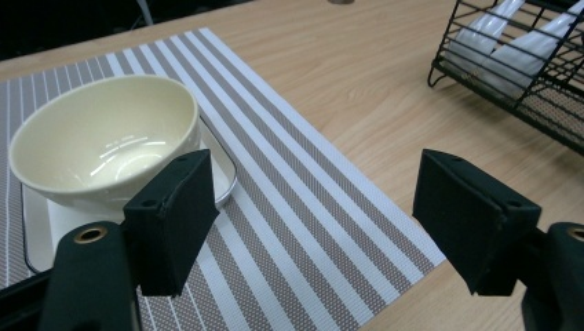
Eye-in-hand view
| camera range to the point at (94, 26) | 158 centimeters |
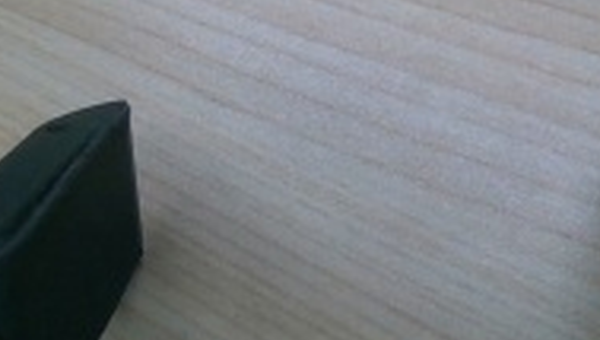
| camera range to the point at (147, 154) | 12 centimeters |
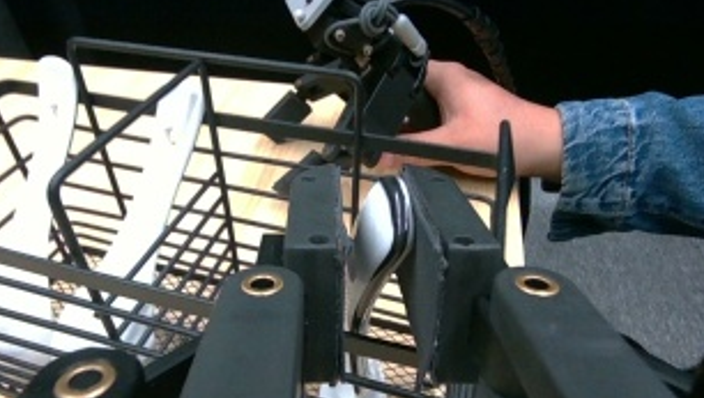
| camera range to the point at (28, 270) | 13 centimeters |
